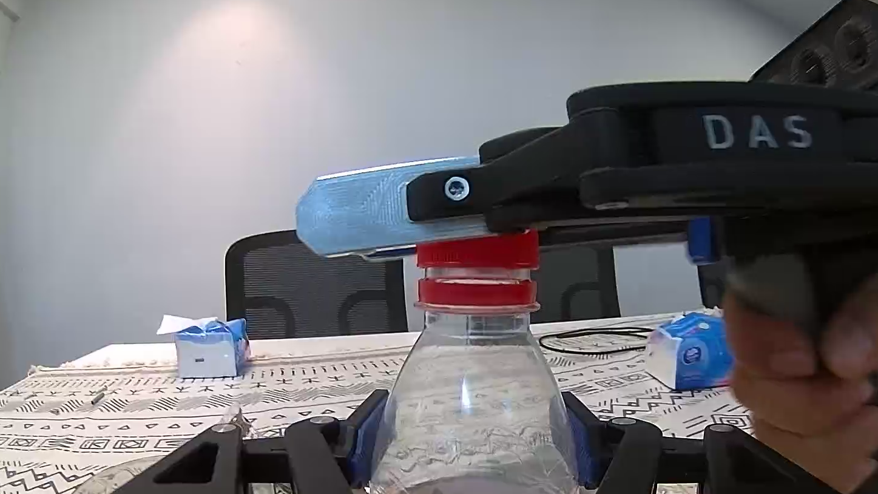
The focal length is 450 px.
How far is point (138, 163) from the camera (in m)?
1.453
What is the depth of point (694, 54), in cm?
217.9
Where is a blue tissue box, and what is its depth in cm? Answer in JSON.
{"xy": [215, 349], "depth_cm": 62.2}
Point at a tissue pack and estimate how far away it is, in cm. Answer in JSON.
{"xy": [687, 354], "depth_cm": 53.1}
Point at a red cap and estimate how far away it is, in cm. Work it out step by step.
Position in the image: (519, 250)
Opposite edges: (416, 252), (538, 249)
Apparent size = sqrt((538 - 416)**2 + (252 - 249)**2) = 122 px
Physical size ~ 3.2 cm
Distance from the camera = focal length * physical size / apparent size = 450 * 3.2 / 122 = 11.8 cm
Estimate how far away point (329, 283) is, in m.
1.106
